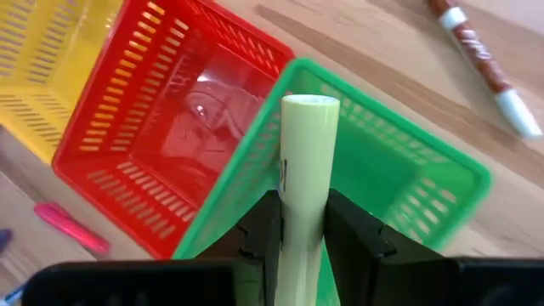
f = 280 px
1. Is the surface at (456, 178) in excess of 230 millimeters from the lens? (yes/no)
no
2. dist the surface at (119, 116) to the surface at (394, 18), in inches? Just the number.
8.2
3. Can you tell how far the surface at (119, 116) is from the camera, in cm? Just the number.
20.8
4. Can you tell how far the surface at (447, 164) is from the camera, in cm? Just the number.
13.9
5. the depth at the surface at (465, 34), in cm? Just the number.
16.4
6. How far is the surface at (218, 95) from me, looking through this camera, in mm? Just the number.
214
